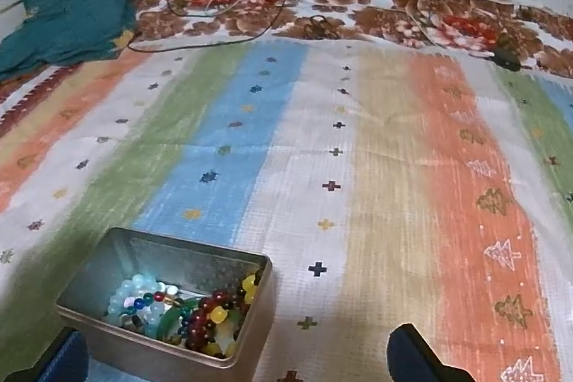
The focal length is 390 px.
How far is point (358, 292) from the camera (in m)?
0.31
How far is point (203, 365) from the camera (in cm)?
22.2
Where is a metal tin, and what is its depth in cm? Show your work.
Position in the image: (198, 267)
Edges: (142, 377), (189, 241)
Span in the image = sqrt((189 - 142)^2 + (377 - 241)^2) = 144 px
Actual span: about 11.0 cm
Depth = focal length * actual span / span in the image = 390 * 11.0 / 144 = 29.8 cm
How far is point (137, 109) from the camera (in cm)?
59.7
